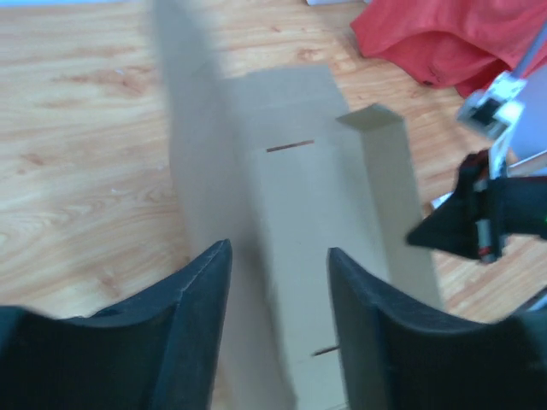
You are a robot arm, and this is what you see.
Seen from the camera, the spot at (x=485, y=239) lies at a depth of 31.2 centimeters.
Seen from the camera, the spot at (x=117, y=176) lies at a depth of 42.3 centimeters.
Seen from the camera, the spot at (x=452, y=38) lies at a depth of 57.3 centimeters.
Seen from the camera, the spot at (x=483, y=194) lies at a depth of 30.1 centimeters.
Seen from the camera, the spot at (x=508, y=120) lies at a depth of 27.5 centimeters.
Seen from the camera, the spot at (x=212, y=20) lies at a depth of 56.2 centimeters.
